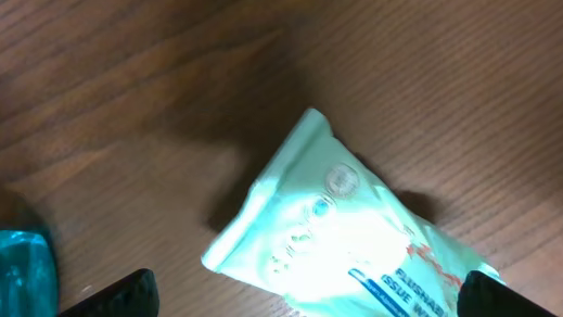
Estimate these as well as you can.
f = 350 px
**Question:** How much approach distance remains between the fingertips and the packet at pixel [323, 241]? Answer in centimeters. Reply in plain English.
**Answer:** About 6 centimeters, forward only.

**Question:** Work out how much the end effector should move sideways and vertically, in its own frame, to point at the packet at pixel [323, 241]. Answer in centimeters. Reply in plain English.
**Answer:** Shift 1 centimeter to the right and 3 centimeters down.

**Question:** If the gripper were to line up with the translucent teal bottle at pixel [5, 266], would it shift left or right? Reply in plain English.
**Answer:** The answer is left.

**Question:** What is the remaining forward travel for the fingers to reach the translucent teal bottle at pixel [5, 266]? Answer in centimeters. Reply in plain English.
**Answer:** Still 5 centimeters.

